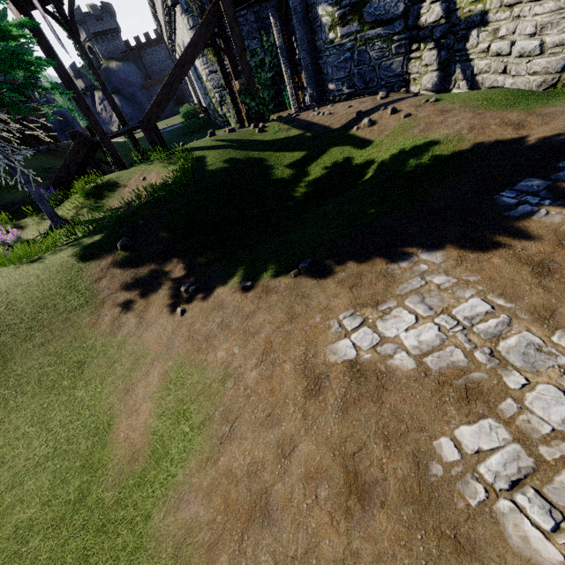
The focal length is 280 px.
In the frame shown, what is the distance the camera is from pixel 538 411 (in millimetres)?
2180

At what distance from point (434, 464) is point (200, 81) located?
1158 inches

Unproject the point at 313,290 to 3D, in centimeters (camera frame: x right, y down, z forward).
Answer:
(45, 11, 403)

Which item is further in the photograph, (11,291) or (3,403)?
(11,291)

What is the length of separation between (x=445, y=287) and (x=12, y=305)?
7658mm

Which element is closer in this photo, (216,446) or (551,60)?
(216,446)

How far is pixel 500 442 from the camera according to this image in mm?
2111

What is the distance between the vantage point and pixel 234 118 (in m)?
21.0

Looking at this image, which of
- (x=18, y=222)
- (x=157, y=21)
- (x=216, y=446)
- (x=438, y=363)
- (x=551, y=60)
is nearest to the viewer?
(x=438, y=363)

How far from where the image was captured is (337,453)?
2432mm

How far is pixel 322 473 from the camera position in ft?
7.75

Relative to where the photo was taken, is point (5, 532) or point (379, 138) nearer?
point (5, 532)

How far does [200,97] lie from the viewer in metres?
30.6

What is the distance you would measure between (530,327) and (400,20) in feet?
39.3

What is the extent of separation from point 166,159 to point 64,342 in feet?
24.9

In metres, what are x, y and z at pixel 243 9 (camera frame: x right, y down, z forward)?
(-1.84, -12.81, 13.24)

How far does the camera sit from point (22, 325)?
5.33m

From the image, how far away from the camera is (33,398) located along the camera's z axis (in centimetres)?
437

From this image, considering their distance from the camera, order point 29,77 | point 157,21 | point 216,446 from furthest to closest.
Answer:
1. point 157,21
2. point 29,77
3. point 216,446

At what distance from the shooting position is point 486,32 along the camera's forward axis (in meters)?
7.81

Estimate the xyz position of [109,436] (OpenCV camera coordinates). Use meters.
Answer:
(-2.15, 1.92, 3.51)

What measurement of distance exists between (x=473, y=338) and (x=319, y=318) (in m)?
1.64

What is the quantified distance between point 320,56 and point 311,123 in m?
5.17
